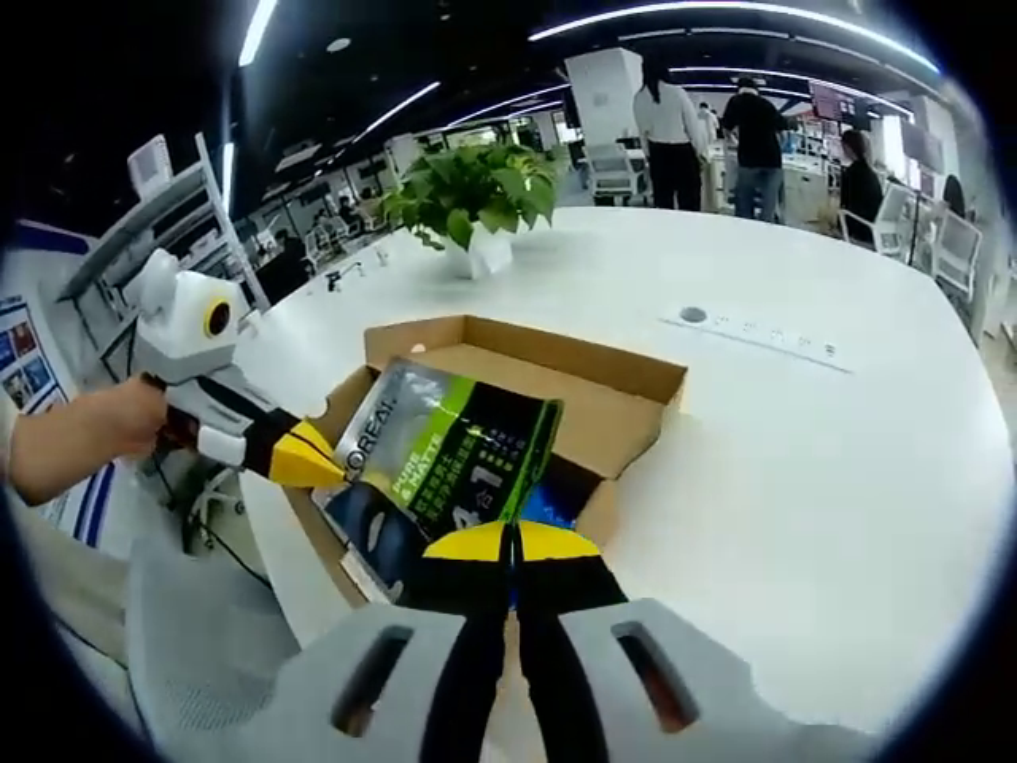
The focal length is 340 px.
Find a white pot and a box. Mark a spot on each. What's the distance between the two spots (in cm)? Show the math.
White pot: pixel (491, 253), depth ≈ 68.0 cm
Box: pixel (601, 398), depth ≈ 30.6 cm
Gap across the image ≈ 30.8 cm
Depth gap = 68.0 − 30.6 = 37.4 cm
Total distance = √(gap across the image² + depth gap²) = √(30.8² + 37.4²) = 48.4 cm
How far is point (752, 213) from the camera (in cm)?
188.7
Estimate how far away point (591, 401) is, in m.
0.300
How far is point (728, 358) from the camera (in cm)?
33.4
